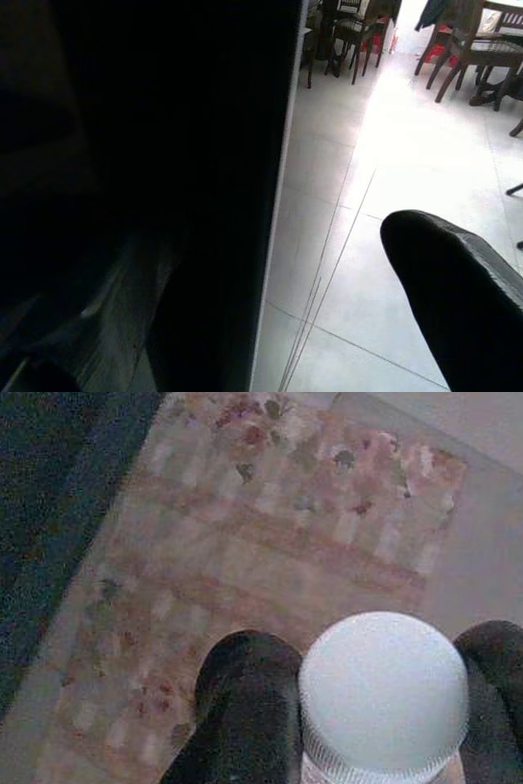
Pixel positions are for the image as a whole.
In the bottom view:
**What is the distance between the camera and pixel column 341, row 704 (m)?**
0.086 meters

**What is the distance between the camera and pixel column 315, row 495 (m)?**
0.702 meters

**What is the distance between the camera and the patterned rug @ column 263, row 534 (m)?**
0.722 meters

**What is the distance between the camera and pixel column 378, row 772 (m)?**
0.085 meters

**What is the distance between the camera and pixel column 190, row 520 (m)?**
0.758 meters

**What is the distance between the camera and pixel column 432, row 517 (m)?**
0.649 meters

